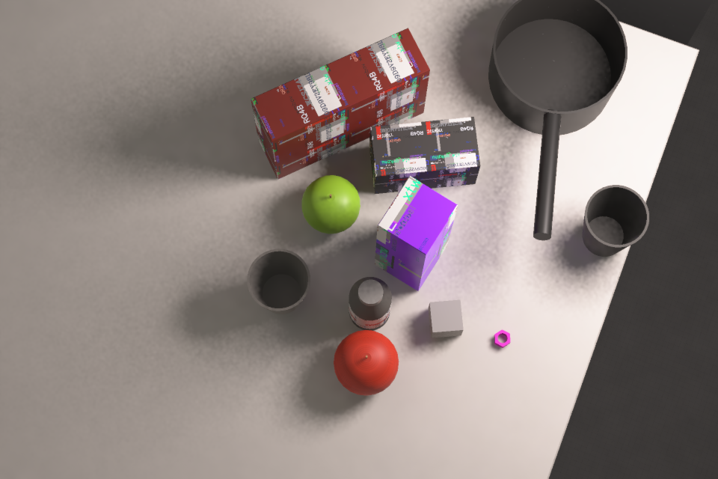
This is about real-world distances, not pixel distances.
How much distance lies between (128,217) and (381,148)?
1.120 ft

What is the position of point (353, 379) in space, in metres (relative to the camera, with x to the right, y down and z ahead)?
(-0.007, 0.170, 1.830)

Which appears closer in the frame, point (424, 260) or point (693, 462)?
point (424, 260)

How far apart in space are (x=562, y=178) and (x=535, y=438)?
34.1 cm

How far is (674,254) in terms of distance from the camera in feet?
8.70

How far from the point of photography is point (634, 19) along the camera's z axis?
92.83 inches

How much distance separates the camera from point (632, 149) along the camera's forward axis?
6.464 ft

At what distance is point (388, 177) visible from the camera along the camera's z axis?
1.88 meters

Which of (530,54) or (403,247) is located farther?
(530,54)

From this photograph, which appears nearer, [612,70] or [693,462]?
[612,70]

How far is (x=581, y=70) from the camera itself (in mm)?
1992

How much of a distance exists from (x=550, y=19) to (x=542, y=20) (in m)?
0.01

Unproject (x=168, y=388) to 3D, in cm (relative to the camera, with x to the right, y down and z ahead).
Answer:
(-23.9, 18.7, 189.0)

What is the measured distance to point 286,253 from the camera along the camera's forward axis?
1855 millimetres

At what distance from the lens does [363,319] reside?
1.84 metres

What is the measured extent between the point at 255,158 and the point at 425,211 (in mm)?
316

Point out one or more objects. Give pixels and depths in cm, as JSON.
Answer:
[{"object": "cup", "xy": [278, 281], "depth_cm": 192.0}]

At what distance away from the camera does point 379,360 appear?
1.83 meters
